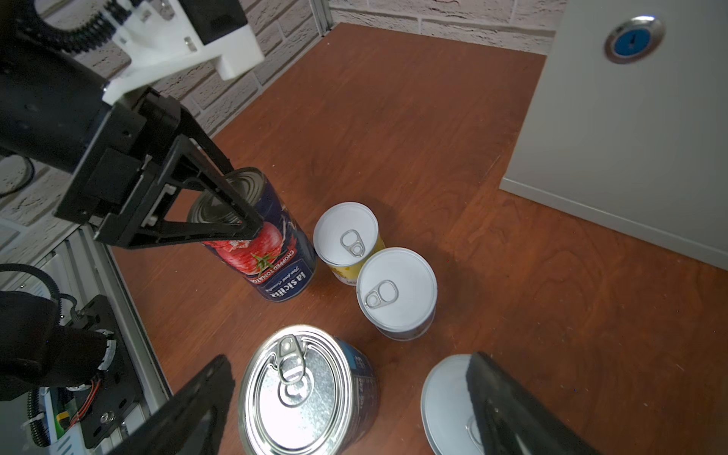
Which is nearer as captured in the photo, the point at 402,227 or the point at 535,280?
the point at 535,280

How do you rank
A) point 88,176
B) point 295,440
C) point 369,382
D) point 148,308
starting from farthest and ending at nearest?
point 148,308 → point 369,382 → point 295,440 → point 88,176

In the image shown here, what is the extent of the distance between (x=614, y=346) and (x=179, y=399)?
1.075 feet

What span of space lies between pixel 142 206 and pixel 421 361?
0.858 feet

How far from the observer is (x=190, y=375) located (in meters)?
0.316

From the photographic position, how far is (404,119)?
1.415 feet

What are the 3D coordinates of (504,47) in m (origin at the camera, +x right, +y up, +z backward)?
(0.288, 0.301, -0.469)

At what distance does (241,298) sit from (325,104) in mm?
371

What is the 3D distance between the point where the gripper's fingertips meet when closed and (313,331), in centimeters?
10.5

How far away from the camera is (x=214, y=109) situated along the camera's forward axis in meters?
0.613

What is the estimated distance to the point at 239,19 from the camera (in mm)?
149

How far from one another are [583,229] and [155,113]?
39.8 centimetres

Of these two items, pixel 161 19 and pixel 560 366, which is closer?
pixel 161 19

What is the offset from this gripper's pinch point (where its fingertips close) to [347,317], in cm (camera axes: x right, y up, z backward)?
(-0.1, -5.4, -20.5)

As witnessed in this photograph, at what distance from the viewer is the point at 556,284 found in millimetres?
260

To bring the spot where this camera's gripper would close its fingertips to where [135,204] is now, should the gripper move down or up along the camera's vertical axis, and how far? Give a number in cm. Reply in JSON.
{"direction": "up", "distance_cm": 5.9}

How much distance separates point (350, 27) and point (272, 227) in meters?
0.627

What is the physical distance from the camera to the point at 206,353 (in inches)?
12.77

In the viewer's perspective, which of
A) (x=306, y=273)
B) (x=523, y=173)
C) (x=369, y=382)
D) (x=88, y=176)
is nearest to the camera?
(x=88, y=176)

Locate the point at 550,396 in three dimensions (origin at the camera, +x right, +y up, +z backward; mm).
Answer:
(176, -143, -222)

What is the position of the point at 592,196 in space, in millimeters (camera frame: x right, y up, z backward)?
(247, 24, -258)

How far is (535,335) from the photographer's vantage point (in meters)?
0.244

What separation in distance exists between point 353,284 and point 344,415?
15.5 cm

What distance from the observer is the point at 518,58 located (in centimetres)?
42.9

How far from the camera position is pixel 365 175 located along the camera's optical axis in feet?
1.298

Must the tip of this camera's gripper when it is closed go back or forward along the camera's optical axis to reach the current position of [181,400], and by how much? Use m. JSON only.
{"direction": "back", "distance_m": 0.025}

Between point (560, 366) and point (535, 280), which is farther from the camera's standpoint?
point (535, 280)
